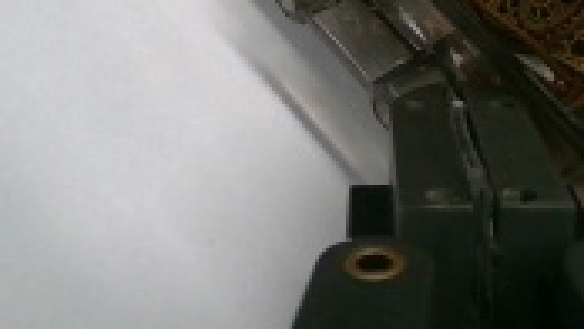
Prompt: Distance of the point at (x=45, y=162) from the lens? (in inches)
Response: Approx. 5.0 in.

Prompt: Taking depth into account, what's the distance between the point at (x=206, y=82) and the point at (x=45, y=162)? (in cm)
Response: Approx. 2.9 cm.

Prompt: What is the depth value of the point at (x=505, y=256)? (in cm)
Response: Approx. 7.1 cm.

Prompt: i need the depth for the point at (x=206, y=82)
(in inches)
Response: Approx. 5.2 in.

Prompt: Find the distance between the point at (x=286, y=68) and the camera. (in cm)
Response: Approx. 13.4 cm.

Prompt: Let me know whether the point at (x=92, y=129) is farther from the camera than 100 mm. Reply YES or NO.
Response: YES.

